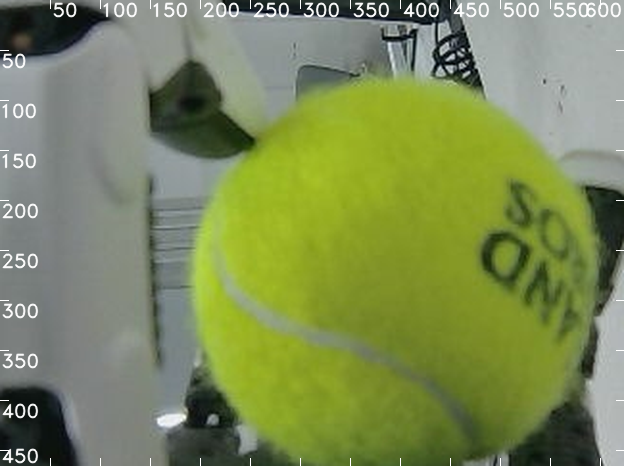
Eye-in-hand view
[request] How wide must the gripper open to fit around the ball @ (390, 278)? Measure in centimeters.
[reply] Probably around 5.1 cm.
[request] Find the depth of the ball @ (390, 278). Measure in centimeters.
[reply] The ball @ (390, 278) sits about 10.1 cm away.
